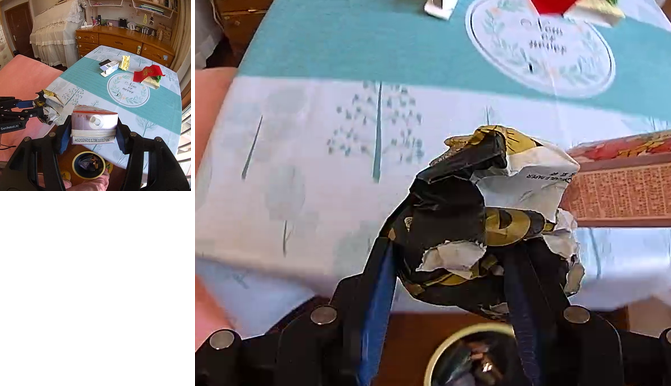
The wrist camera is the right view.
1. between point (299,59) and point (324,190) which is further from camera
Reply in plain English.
Point (299,59) lies farther out.
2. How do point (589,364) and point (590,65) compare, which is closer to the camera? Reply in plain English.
Point (589,364) is nearer.
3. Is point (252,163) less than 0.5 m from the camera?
yes
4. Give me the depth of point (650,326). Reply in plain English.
Maybe 0.757 m.
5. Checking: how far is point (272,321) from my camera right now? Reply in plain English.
Around 0.388 m.
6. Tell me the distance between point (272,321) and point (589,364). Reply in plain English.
Best guess: 0.423 m.
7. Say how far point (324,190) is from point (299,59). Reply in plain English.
The distance is about 0.164 m.
